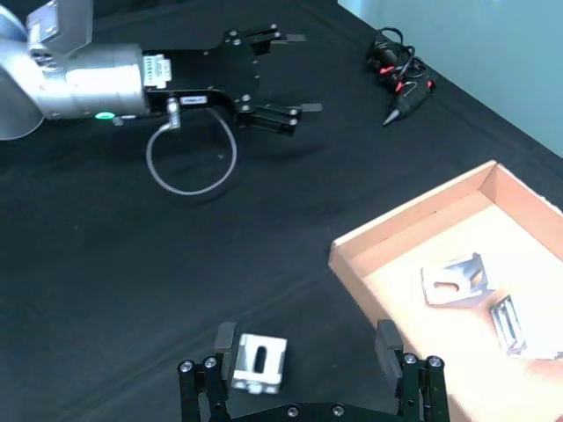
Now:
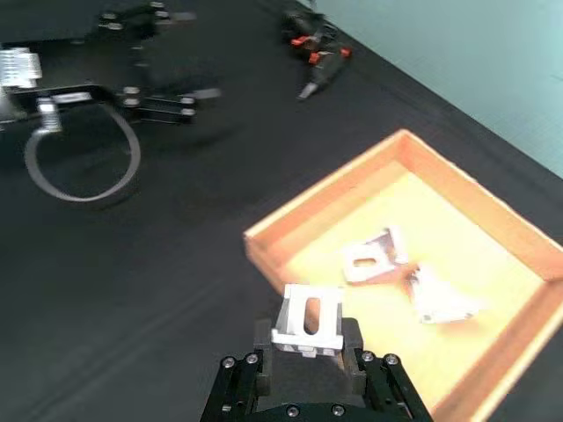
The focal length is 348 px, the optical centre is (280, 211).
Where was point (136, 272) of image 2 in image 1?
[225, 266]
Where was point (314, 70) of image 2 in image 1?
[400, 98]
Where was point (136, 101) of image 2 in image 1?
[248, 108]
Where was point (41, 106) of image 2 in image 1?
[169, 105]
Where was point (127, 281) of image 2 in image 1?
[216, 273]
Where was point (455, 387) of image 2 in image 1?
out of view
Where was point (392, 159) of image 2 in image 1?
[477, 190]
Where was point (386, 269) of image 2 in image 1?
[468, 296]
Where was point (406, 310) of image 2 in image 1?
[488, 340]
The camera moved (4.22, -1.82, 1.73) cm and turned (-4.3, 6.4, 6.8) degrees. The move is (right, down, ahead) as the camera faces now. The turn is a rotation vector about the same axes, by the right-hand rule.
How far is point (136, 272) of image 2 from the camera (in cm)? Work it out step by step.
Match in image 1: (225, 266)
Lens distortion: small
Corrected for the turn = (225, 266) rotated by (4.3, -6.4, -6.8) degrees = (191, 249)
Disparity in x = 191 - 136 = 55 px
Pixels from centre = 191 - 280 = -89 px
Depth = (focal length * move right - pixels from centre * move ahead) / disparity = (348 * 4.22 - (-89) * 1.73) / 55 = (1468.56 - (-153.97)) / 55 = 1622.53 / 55 = 29.5 cm
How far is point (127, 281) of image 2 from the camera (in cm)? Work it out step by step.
Match in image 1: (216, 273)
Lens distortion: small
Corrected for the turn = (216, 273) rotated by (4.3, -6.4, -6.8) degrees = (182, 257)
Disparity in x = 182 - 127 = 55 px
Pixels from centre = 182 - 280 = -98 px
Depth = (focal length * move right - pixels from centre * move ahead) / disparity = (348 * 4.22 - (-98) * 1.73) / 55 = (1468.56 - (-169.54)) / 55 = 1638.1 / 55 = 29.8 cm
